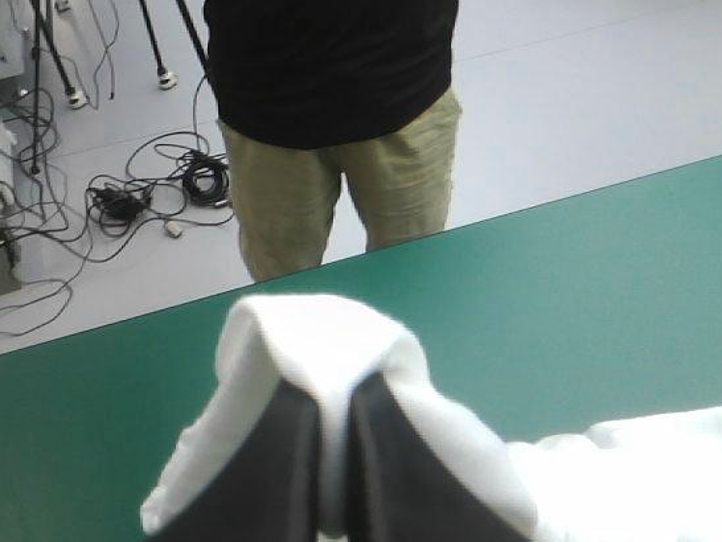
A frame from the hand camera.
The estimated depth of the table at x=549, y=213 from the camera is 79.3 centimeters.
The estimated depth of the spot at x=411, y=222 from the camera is 98.1 centimeters.
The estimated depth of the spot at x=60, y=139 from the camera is 237.8 centimeters.
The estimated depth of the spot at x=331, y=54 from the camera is 74.2 centimeters.
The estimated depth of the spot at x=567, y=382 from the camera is 64.2 centimeters.
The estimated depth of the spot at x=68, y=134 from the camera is 240.0 centimeters.
